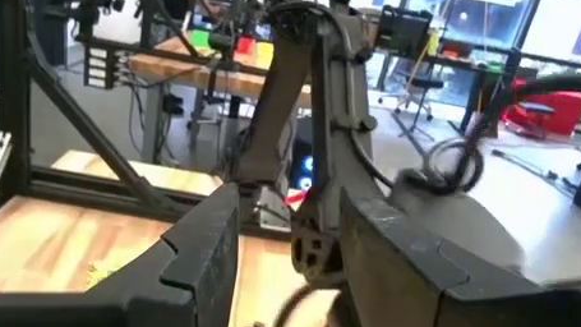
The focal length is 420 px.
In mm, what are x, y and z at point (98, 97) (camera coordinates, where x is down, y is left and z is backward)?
(-353, 1032, -2140)

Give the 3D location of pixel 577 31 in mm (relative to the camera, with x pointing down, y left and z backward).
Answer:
(-1318, -2848, -4235)

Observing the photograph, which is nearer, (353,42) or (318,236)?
(318,236)

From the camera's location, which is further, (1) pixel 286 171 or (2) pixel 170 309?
(1) pixel 286 171

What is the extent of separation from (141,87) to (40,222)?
52.07 inches

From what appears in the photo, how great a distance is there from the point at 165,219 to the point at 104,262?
129 mm

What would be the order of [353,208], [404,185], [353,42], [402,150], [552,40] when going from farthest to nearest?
[552,40] → [402,150] → [353,42] → [404,185] → [353,208]

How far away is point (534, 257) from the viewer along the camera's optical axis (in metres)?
2.488

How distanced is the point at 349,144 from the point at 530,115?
15.518ft

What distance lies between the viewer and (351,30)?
1.196 ft

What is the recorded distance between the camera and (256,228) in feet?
2.208

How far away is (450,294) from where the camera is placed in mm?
62

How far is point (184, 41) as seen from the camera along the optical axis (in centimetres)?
176.8

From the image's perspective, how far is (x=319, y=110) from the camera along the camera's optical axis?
343 mm

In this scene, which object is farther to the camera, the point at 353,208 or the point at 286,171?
the point at 286,171

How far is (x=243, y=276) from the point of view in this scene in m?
0.583

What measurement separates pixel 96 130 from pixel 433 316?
64.0cm

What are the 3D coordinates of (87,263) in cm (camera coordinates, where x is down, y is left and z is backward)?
(13.2, 26.8, -53.5)

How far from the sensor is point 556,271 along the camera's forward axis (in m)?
2.406

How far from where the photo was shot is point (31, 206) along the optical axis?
61.7 centimetres

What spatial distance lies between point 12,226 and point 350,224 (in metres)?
0.626

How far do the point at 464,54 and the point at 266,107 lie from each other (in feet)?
13.649

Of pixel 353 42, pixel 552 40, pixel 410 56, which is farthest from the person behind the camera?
pixel 552 40
